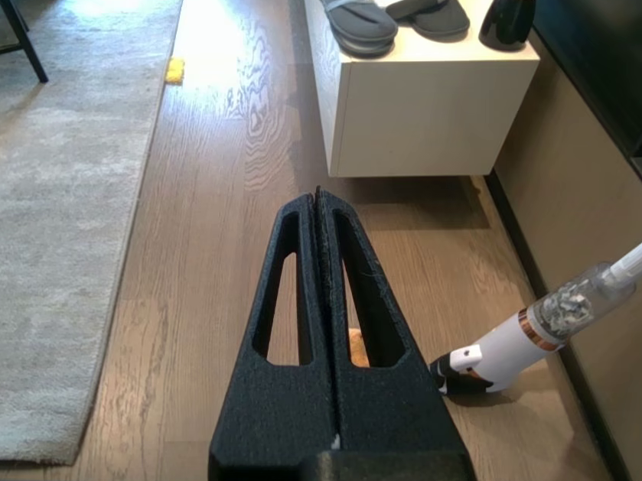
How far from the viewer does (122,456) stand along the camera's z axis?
83.0 centimetres

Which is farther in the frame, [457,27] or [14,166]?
[14,166]

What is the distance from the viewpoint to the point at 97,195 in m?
1.206

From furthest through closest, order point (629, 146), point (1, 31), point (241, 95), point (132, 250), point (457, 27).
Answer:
1. point (1, 31)
2. point (241, 95)
3. point (132, 250)
4. point (457, 27)
5. point (629, 146)

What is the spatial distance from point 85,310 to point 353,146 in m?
0.681

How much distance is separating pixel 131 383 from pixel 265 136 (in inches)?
31.04

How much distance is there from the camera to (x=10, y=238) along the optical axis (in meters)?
1.093

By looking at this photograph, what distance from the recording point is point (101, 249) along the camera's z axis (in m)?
1.098

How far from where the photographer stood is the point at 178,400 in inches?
35.50

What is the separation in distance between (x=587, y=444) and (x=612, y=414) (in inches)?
2.76

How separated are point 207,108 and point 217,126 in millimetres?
101

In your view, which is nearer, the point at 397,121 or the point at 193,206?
the point at 397,121

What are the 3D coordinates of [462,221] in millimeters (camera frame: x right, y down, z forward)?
(347, -49, 1266)

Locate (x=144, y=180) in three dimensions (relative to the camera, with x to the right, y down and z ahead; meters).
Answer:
(-0.474, -0.161, 1.257)

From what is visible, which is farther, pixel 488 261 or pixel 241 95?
pixel 241 95

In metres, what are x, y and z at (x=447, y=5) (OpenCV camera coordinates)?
(0.258, -0.489, 1.032)

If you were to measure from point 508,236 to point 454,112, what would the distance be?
0.364m

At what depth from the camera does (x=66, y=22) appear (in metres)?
1.736

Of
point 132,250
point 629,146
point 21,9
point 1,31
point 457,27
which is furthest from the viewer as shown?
point 21,9

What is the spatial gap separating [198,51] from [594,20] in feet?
4.020

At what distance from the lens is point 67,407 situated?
858 millimetres

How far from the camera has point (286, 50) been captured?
67.86 inches

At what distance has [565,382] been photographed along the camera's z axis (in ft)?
3.299
